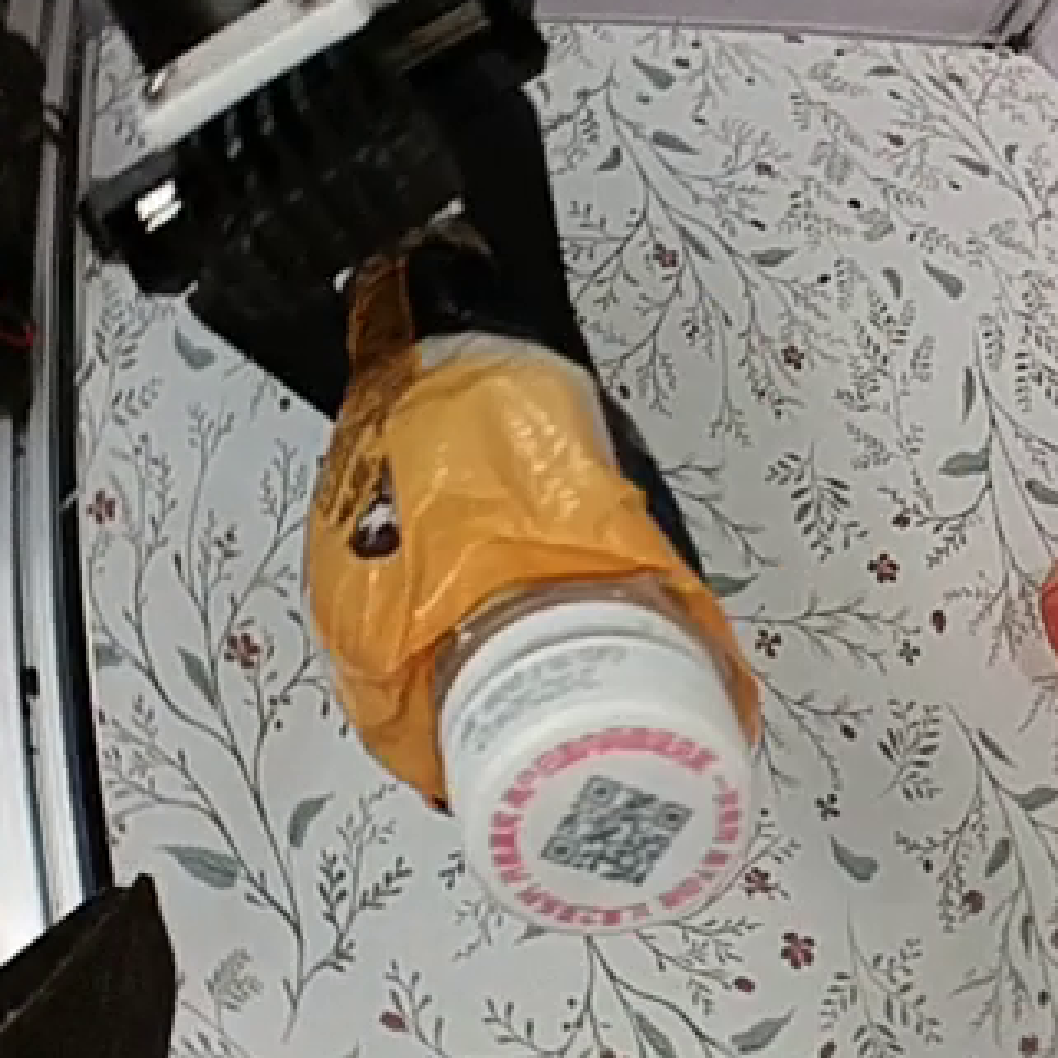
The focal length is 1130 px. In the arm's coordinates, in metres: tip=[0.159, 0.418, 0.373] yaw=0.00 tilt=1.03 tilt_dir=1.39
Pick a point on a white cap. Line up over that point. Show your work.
White cap: pixel (594, 733)
Where the gripper would land: (377, 998)
Offset right in the picture ≈ -0.006 m (measured in the arm's xy plane; from this camera angle, the point appears right of the landing spot)
Offset up in the picture ≈ 0.019 m
Picture right, in the arm's axes = (cos(yaw), sin(yaw)) = (cos(0.00), sin(0.00)) = (1.000, 0.000)
Picture up, in the arm's axes = (-sin(yaw), cos(yaw)) = (0.000, 1.000)
Move = offset right × picture right + offset up × picture up = -0.006 × (1.000, 0.000) + 0.019 × (0.000, 1.000) = (-0.006, 0.019) m
New position = tip + move = (0.159, 0.418) + (-0.006, 0.019) = (0.153, 0.437) m
Distance to move = √((-0.006)² + 0.019²) = 0.01992 m
Lined up to begin with (within 0.02 m)? 0.01992 < 0.02, so yes
